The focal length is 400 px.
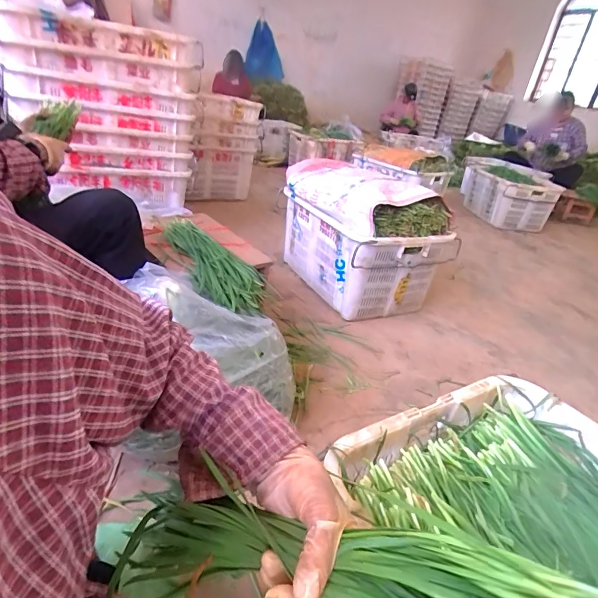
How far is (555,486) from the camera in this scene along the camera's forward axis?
22.00 inches

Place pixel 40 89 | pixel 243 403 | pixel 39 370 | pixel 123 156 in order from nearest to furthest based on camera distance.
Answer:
pixel 39 370
pixel 243 403
pixel 40 89
pixel 123 156

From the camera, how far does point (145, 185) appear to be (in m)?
1.878

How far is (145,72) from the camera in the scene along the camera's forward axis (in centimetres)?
171.3

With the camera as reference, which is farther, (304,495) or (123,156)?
(123,156)

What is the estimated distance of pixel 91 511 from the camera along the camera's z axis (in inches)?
9.76

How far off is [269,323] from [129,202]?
0.473 meters

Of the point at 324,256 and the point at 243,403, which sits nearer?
the point at 243,403

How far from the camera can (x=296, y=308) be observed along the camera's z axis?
1712 millimetres

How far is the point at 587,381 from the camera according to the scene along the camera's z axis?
62.53 inches

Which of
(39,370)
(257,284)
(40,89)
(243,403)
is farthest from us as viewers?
(40,89)

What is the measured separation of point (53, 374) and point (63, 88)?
5.828 ft

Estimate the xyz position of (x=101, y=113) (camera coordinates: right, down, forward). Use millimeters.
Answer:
(-824, -774, 1677)

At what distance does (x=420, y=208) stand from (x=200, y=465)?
1299 mm

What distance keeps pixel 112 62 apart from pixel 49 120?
70.0 cm

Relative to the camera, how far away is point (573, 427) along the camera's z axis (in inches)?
26.30

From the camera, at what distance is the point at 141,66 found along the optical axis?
1.689 m

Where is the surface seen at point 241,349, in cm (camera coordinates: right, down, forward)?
(-13.6, 11.9, 94.9)

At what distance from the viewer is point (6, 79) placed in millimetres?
1451

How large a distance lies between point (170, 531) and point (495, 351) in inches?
58.11

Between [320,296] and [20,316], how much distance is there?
160.5 centimetres

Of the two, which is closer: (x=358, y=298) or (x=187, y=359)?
(x=187, y=359)

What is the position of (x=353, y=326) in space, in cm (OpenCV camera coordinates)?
(21.1, 10.8, 157.0)
